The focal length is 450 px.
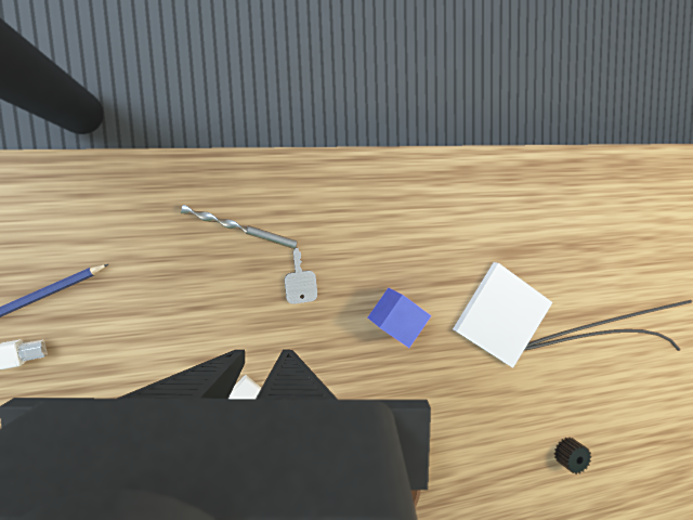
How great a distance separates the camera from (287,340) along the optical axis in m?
0.389

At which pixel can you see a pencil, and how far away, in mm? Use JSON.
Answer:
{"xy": [50, 289], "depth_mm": 330}

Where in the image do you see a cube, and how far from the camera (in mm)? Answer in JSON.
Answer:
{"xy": [399, 316], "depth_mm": 378}

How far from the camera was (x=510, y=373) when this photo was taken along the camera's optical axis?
0.456 meters

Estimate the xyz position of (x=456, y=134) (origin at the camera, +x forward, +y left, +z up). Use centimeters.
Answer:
(114.1, -28.2, 32.1)

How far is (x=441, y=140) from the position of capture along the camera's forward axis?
1132 mm

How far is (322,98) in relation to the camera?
1040mm

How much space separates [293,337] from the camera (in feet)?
1.281

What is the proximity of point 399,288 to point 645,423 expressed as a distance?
353mm

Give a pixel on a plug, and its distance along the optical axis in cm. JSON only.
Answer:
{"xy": [20, 352], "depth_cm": 32.4}

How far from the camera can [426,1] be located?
3.536 ft

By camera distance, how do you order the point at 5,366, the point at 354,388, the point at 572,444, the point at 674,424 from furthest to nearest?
the point at 674,424 → the point at 572,444 → the point at 354,388 → the point at 5,366

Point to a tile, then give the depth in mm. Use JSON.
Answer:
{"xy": [502, 314], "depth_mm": 435}

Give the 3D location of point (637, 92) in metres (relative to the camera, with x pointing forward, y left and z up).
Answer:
(1.272, -0.831, 0.478)

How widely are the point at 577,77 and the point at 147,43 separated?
3.561ft

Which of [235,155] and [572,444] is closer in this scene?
[235,155]

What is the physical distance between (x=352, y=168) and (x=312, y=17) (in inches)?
31.05

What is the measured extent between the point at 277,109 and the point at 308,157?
0.703 m

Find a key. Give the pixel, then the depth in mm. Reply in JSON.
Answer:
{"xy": [300, 283], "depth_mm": 383}

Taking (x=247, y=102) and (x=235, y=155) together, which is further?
(x=247, y=102)

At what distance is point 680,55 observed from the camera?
4.254ft

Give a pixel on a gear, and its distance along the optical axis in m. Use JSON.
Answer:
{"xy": [573, 455], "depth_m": 0.465}

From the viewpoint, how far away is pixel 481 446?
0.457 meters
